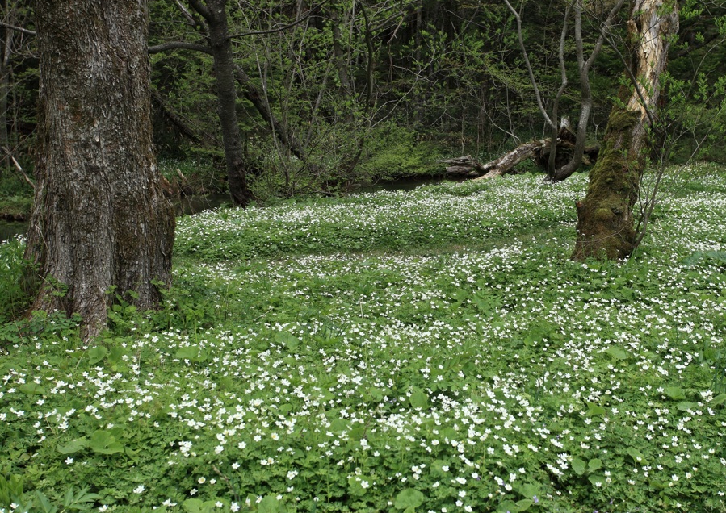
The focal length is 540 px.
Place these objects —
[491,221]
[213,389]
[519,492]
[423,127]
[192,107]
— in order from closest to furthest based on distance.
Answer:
[519,492] → [213,389] → [491,221] → [192,107] → [423,127]

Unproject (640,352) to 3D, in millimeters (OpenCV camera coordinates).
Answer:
(3097, 1079, 6037)

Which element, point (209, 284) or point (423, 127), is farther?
point (423, 127)

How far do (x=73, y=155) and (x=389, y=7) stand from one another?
1468cm

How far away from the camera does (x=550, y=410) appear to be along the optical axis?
194 inches

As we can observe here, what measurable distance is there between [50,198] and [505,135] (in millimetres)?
37168

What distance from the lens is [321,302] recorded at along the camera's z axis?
783 centimetres

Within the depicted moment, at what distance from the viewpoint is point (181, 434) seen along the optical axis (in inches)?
160

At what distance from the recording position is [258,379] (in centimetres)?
518

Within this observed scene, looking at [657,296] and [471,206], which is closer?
[657,296]

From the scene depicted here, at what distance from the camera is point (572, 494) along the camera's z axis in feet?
13.2

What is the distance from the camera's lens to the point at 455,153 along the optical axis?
123 ft

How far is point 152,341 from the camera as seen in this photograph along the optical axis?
5729 mm

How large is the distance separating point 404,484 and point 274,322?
344 centimetres

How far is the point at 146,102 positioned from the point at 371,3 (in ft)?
68.4

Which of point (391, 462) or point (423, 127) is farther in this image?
point (423, 127)

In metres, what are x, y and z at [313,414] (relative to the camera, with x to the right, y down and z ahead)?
(-0.43, 1.38, 4.61)

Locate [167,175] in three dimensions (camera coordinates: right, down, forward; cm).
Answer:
(-1037, -430, 2820)

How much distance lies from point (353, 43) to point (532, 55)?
14708 mm

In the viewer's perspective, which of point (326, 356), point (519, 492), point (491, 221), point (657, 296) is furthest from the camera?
point (491, 221)

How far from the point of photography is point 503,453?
4.23m

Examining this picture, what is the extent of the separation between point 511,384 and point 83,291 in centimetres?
483

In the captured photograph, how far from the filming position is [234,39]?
18.3m
